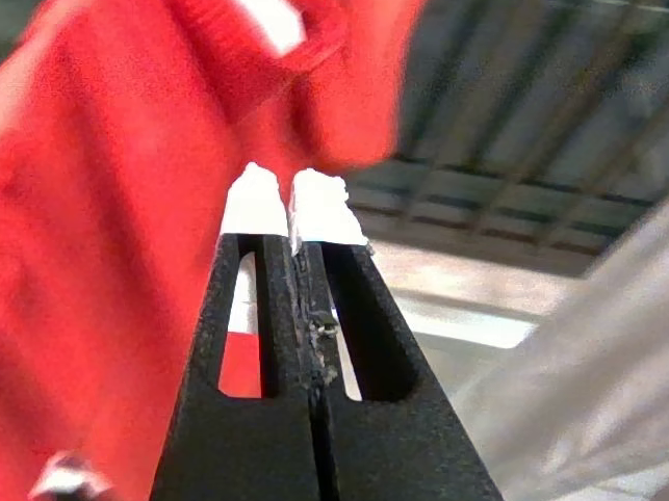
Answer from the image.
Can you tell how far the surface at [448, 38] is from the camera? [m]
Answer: 0.951 m
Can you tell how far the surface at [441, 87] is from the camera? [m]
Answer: 1.025 m
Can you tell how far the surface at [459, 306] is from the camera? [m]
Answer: 1.271 m
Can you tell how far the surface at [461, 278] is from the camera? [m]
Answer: 1.284 m
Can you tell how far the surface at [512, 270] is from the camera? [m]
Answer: 1.303 m
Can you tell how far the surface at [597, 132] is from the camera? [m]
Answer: 1.101 m
